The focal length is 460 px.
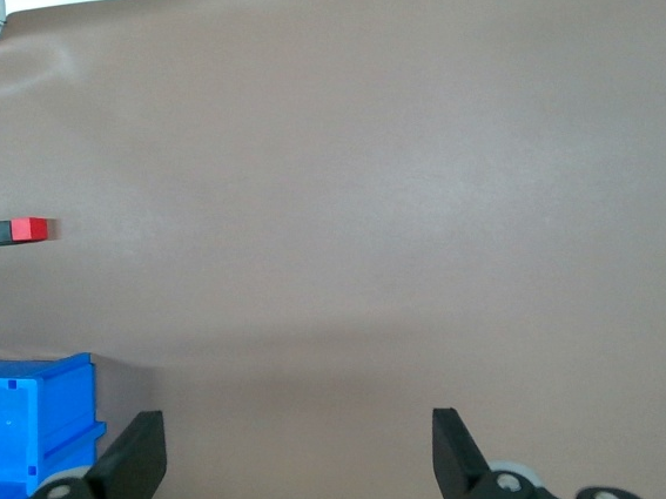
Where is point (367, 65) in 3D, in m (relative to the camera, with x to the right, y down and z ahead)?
(0.051, -0.279, 0.687)

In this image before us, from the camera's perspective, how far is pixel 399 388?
0.688 m

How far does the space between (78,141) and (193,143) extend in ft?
0.671

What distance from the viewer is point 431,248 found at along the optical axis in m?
0.679

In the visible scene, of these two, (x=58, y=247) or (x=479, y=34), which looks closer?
(x=479, y=34)

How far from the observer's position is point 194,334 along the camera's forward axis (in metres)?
0.730

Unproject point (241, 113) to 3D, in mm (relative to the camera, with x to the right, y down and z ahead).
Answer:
(-144, -215, 713)

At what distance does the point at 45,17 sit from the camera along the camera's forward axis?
0.757 m

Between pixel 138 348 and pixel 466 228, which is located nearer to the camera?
pixel 466 228

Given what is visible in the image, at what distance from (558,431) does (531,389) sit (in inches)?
2.83

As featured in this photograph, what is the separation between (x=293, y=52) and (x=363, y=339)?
0.456 metres

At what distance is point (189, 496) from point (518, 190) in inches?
27.82

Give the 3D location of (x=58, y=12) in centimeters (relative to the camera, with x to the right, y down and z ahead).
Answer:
(-46.2, -39.9, 75.3)

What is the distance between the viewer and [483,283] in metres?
0.670

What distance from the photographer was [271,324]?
713mm

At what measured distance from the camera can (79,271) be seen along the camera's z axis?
2.476 feet

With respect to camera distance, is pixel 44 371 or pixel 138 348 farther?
pixel 138 348

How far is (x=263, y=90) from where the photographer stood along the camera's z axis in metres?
0.708

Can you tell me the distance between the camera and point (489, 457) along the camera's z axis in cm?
67.2

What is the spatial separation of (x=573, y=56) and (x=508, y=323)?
395 mm

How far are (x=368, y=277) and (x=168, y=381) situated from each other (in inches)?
14.48
